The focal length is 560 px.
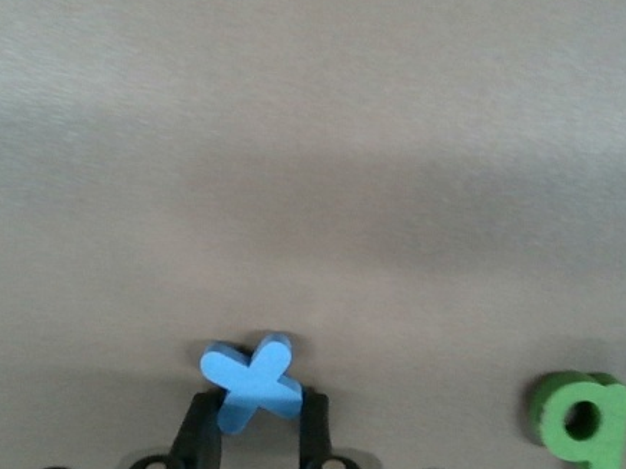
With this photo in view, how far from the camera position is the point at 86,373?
156 millimetres

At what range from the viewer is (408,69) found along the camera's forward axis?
5.75 inches

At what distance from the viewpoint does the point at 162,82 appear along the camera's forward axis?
0.475 ft

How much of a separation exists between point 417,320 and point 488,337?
0.83 inches

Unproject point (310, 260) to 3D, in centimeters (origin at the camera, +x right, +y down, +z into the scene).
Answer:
(-0.1, 0.7, 15.3)

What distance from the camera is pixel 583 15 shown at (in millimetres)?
145

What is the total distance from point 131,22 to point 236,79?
3.1 cm

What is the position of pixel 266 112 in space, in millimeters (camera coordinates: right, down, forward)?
(-12, -32, 147)

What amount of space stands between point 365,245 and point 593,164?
0.213 ft

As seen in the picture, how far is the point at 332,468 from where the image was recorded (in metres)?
0.12

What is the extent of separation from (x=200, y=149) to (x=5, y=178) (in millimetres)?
54

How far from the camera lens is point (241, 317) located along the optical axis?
15.5 centimetres

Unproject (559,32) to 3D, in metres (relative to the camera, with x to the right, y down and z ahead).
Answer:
(0.064, -0.052, 0.146)

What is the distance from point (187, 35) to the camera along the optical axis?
0.14 meters

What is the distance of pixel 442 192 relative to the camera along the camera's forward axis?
5.96 inches

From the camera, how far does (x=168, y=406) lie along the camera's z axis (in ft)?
0.52

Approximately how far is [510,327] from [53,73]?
14.2 cm

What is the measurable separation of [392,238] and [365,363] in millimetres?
36
